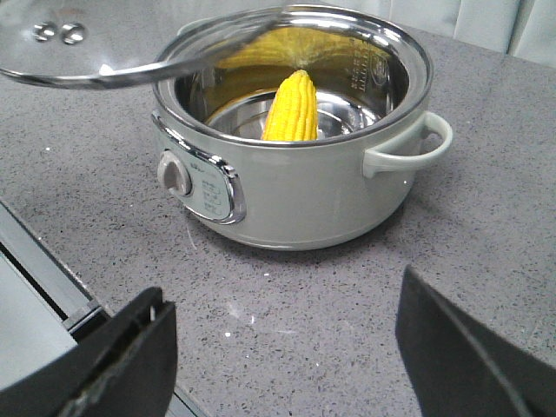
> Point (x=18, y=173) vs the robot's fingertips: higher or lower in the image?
In the image, point (x=18, y=173) appears higher than the robot's fingertips.
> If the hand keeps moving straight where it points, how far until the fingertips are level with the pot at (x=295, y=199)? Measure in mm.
Roughly 206mm ahead of the tips.
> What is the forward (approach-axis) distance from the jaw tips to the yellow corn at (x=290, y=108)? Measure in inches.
It's 12in.
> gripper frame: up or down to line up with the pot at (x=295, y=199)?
You'd move down.
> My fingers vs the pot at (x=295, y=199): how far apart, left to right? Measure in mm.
Best guess: 11mm to the right.
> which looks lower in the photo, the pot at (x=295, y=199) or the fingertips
In the photo, the fingertips appear lower than the pot at (x=295, y=199).
